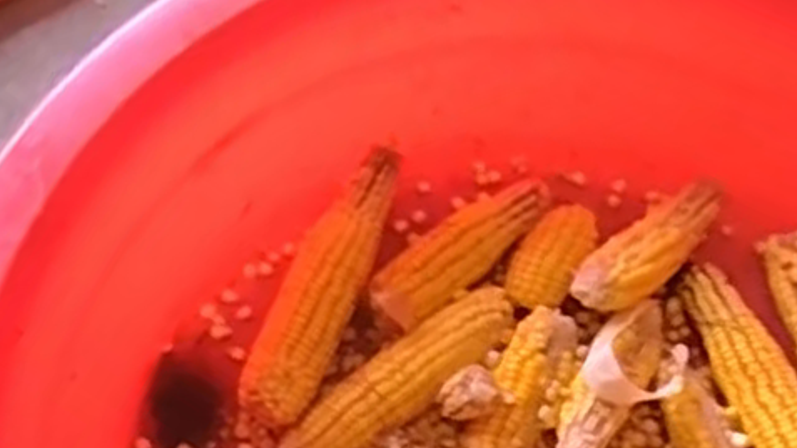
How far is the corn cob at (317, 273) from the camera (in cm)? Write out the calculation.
Endpoints: (389, 147), (259, 428)
Real size ~ 20.1 cm
Size in pixels = sqrt((389 - 259)**2 + (428 - 147)**2) = 310 px
Focal length ~ 1090 px
Depth = focal length * real size / size in pixels = 1090 * 20.1 / 310 = 70.7 cm
